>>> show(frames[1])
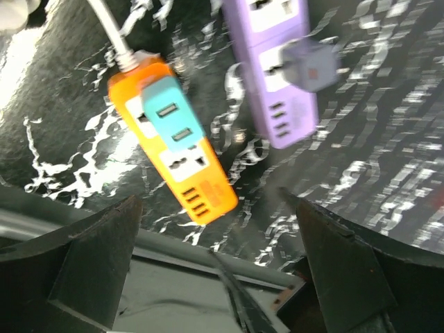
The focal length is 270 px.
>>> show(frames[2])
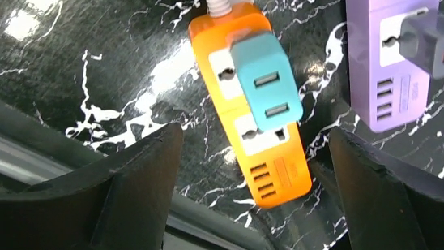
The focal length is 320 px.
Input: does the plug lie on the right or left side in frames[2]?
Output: Right.
